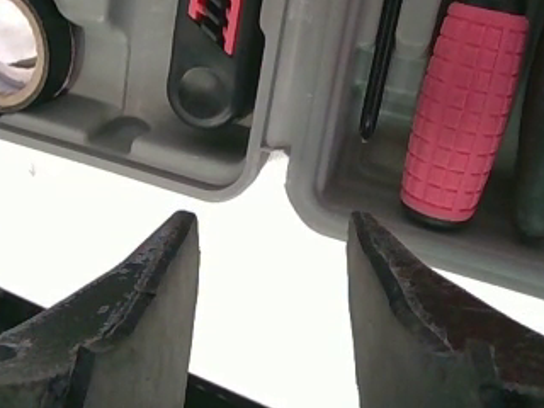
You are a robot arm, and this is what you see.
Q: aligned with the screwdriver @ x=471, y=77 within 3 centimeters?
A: no
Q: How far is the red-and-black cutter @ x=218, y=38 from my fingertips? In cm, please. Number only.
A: 5.8
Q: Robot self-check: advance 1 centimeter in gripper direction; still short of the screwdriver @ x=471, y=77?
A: yes
